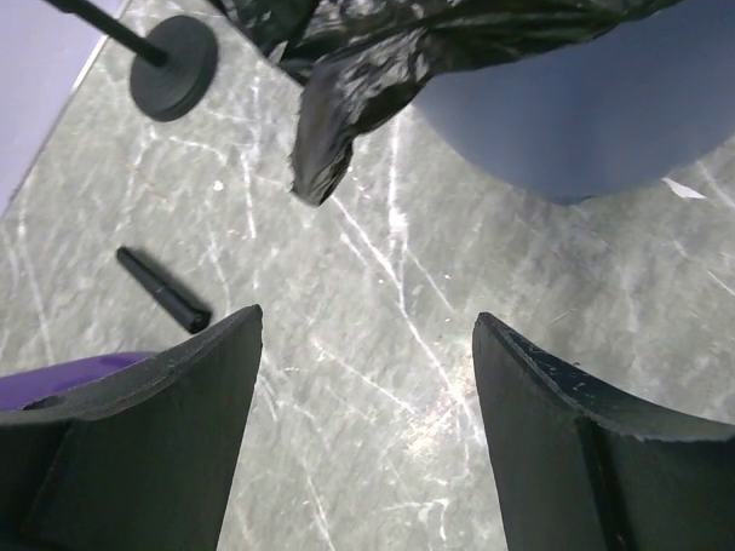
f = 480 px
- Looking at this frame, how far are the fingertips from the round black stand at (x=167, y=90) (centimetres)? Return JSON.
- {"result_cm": 42.1}
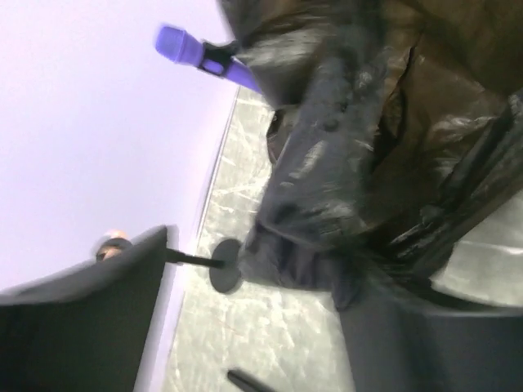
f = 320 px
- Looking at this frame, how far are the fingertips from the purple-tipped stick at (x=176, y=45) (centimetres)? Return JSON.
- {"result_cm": 40.4}
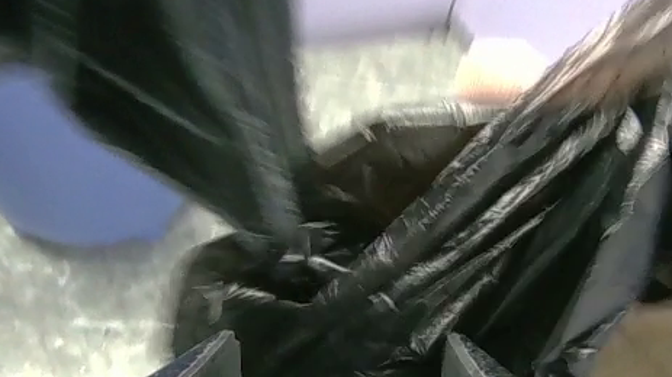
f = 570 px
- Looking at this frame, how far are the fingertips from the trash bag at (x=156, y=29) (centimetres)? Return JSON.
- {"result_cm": 8.7}
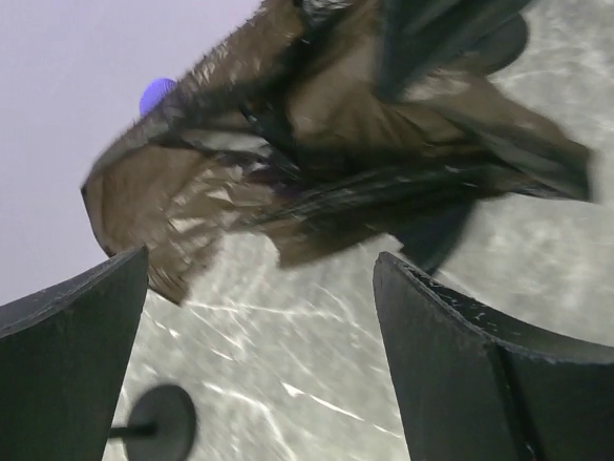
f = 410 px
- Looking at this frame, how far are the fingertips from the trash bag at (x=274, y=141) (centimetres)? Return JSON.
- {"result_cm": 11.7}
